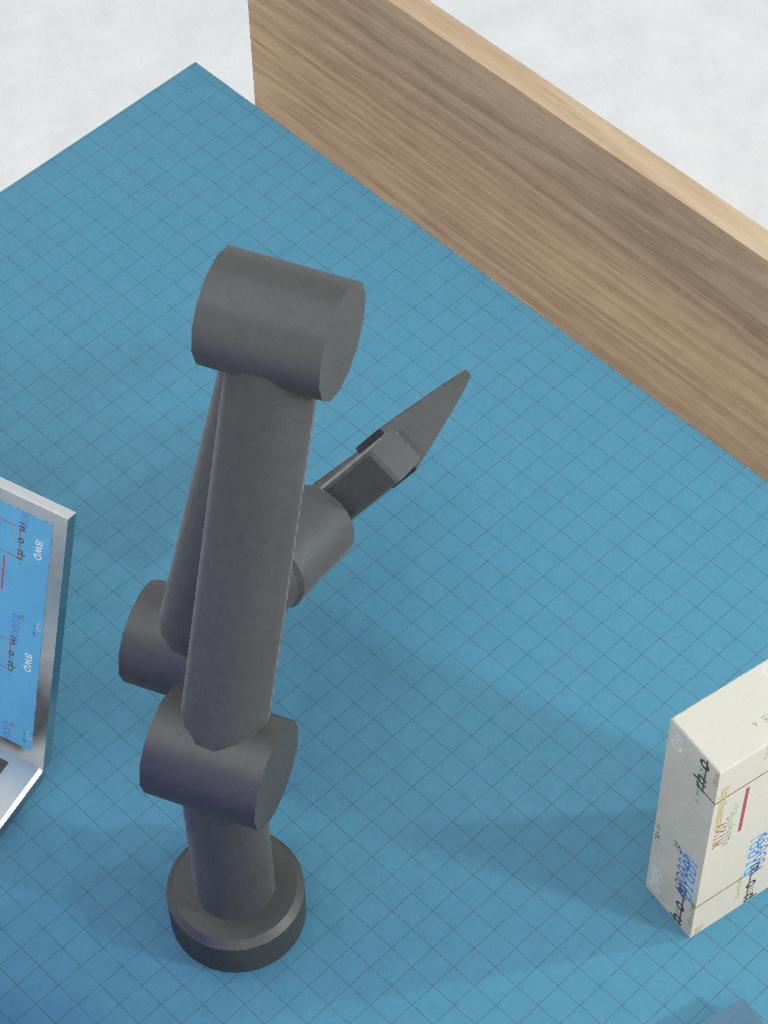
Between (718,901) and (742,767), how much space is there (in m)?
0.147

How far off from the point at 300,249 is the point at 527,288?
0.180 metres

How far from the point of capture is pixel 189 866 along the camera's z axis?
55.84 inches

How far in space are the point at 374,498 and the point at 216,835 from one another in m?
0.223

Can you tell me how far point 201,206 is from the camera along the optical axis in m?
1.766

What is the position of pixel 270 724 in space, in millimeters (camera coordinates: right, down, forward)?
(-57, 107, 1282)

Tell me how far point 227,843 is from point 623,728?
0.292 m

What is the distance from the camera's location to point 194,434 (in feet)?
5.399

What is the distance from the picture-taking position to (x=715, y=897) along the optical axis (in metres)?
1.405

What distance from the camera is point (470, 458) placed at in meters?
1.631

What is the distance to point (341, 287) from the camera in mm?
1156

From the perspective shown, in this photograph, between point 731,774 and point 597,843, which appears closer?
point 731,774

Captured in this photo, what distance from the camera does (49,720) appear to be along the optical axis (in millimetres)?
1464

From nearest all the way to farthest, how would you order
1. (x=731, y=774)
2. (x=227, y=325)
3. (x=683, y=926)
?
(x=227, y=325) → (x=731, y=774) → (x=683, y=926)

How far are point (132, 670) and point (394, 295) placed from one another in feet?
1.458

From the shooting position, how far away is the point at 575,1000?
4.611ft

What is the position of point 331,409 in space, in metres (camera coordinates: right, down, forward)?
(-0.034, -0.067, 1.657)

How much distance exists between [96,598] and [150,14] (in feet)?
5.290

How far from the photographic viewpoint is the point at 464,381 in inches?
60.05

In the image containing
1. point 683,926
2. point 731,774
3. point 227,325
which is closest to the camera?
point 227,325

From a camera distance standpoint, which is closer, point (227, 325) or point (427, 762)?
point (227, 325)

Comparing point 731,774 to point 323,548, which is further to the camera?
point 323,548

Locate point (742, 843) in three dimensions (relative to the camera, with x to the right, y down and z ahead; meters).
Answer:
(0.193, 0.179, 1.371)
